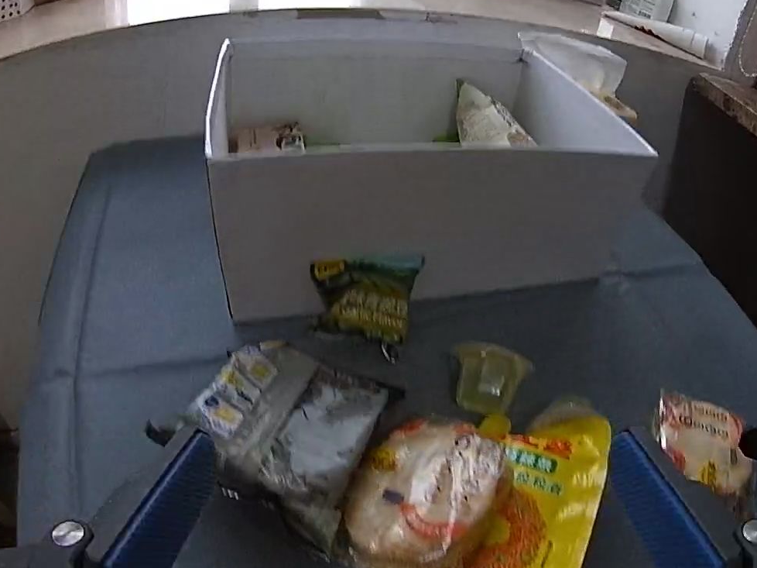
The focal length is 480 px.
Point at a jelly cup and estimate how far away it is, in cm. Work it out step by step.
Location: (491, 380)
Opposite edges: (458, 378), (524, 378)
Span in pixels = 524 − 458 = 66 px
Actual span ≈ 3.8 cm
Depth = focal length × actual span ÷ span in pixels = 480 × 3.8 ÷ 66 = 27.6 cm
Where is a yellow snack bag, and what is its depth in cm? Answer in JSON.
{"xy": [525, 562], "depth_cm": 17.6}
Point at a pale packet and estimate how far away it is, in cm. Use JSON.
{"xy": [491, 119], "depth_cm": 39.4}
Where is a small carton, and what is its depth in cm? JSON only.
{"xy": [269, 136], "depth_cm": 37.4}
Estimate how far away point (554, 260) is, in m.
0.34
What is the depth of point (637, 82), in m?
0.60
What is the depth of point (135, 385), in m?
0.24
